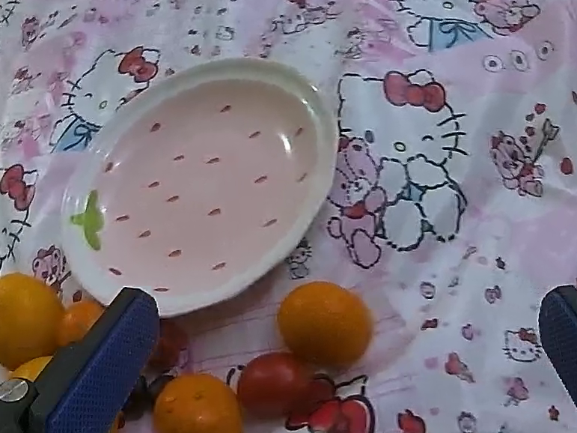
Which way, closer to the camera or farther from it, must the plate at 200,186 be carried to arrive at the tangerine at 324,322? Answer: closer
The tangerine is fixed in place; which horizontal direction should the plate at 200,186 be shifted to reach it? Answer: right
What vertical direction in the picture is the tangerine from the plate at 200,186, up or down? Answer: down
Image-space vertical direction needed to move the red tomato-like fruit at 275,380 onto the plate at 200,186: up or down? Answer: up
